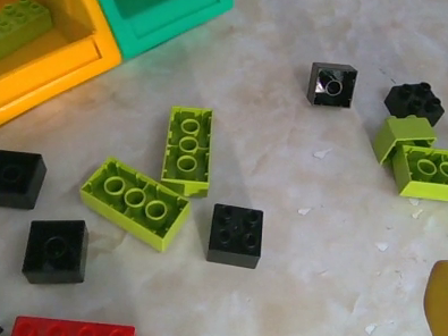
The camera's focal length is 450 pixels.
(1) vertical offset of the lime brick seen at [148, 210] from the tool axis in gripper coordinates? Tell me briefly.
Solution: It's 10.3 centimeters down.
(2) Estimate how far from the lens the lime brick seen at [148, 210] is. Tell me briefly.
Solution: I'd say 28.1 centimeters.
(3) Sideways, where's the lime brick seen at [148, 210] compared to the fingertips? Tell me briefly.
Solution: I'd say 3.5 centimeters left.
